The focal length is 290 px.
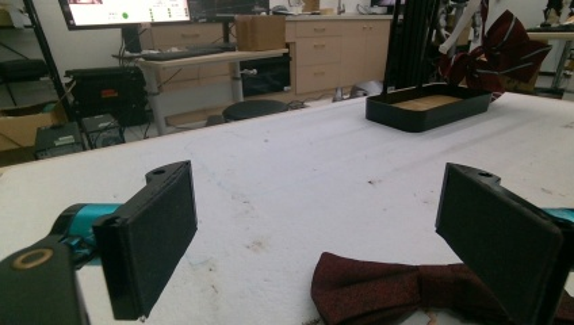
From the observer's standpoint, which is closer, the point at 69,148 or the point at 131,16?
the point at 69,148

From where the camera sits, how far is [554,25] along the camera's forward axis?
7.134 ft

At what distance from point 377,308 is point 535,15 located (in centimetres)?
366.5

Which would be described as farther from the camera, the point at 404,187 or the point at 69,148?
the point at 69,148

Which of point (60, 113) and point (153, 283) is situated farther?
point (60, 113)

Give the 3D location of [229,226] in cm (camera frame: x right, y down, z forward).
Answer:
(-4.3, 4.8, 21.9)

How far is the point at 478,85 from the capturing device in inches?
19.89

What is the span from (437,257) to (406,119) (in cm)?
24.3

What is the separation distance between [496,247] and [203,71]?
2.071 metres

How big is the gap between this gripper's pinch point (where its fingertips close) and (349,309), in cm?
6.5

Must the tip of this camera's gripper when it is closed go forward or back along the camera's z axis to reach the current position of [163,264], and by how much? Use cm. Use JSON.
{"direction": "back", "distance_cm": 4.1}

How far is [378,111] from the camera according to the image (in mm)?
420

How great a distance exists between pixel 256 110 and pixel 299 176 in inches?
43.14

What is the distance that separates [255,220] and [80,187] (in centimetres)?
18.4

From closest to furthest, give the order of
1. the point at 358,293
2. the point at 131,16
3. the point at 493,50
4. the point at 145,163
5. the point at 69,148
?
the point at 358,293, the point at 145,163, the point at 493,50, the point at 69,148, the point at 131,16

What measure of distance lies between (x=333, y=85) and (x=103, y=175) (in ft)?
10.379

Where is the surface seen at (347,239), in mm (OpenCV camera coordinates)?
(41, 53, 203)

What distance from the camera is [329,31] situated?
2.993 m

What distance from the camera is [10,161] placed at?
65.42 inches

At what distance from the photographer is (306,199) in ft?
0.822

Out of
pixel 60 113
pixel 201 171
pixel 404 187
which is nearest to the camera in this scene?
pixel 404 187

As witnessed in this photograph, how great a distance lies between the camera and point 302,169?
0.300 m

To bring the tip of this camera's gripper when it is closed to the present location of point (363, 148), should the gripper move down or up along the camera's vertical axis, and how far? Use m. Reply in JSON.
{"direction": "up", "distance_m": 0.024}

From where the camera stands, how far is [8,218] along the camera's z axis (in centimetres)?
23.9

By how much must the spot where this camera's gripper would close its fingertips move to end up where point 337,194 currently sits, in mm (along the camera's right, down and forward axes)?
(34, 20, 143)

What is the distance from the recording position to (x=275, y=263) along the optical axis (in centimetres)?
18.5

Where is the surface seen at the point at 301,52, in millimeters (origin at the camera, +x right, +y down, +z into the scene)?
(139, -1094, 2908)
